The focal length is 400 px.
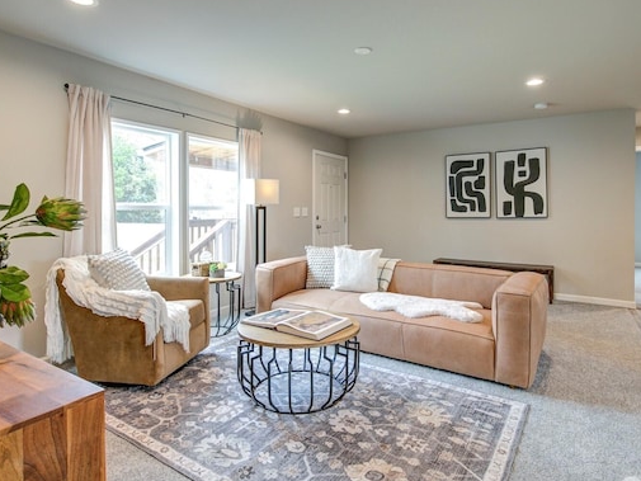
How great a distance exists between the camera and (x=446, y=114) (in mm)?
4966

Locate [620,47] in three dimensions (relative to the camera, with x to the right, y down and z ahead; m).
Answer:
(2.20, -1.42, 2.88)

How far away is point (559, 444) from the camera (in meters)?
1.99

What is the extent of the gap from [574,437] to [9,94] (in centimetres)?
406

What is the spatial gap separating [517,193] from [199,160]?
4033 mm

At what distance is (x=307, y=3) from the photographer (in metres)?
2.30

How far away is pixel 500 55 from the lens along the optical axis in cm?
305

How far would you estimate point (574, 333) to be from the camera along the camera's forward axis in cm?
377

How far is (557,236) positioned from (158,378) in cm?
487

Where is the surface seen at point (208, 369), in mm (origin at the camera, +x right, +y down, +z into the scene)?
(-806, 935, 2939)

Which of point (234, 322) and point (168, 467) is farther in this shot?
point (234, 322)

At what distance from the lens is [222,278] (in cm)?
368

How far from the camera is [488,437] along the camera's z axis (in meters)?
2.06

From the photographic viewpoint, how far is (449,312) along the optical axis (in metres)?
2.94

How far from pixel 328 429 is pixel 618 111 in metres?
4.94

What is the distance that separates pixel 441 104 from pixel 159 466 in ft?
13.8

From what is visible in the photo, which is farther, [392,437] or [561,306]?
[561,306]

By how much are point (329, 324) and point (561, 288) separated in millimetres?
4072

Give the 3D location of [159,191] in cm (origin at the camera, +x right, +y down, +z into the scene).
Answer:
(-157, -48, 396)

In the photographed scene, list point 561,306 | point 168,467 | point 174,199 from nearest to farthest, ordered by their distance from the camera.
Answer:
point 168,467
point 174,199
point 561,306

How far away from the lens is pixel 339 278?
12.4 ft

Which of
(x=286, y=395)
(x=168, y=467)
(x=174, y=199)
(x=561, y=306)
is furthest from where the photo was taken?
(x=561, y=306)
